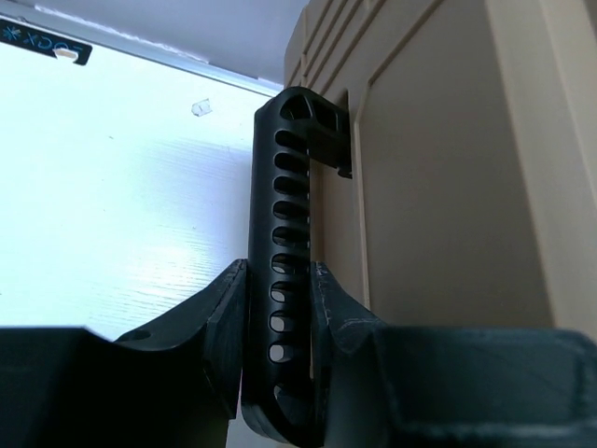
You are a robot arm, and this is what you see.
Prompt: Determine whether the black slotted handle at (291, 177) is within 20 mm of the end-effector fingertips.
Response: No

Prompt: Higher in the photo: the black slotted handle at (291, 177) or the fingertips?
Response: The black slotted handle at (291, 177)

